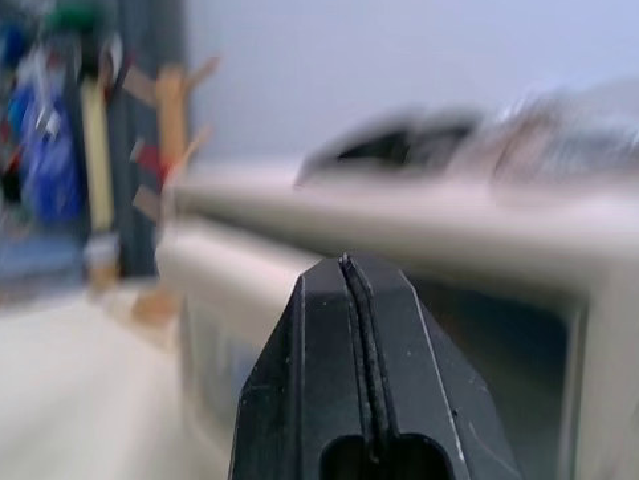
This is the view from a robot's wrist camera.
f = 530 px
Estimate how far from the lens the spot at 379,293 is. (Unit: inches) -> 3.0 inches.
Report the point-to-point distance between the spot at 593,474 and the spot at 379,293. (Unit: inches) -> 3.1 inches.
hey which is further back, the spot at 626,291 or the spot at 357,340 -> The spot at 626,291.
Is the spot at 481,382 or the spot at 634,284 the nearer one? -> The spot at 481,382.
depth of the spot at 593,474
(Unit: inches) -> 4.5 inches.
From where this photo was taken, how far away is the spot at 594,304 in inches? -> 4.3 inches.
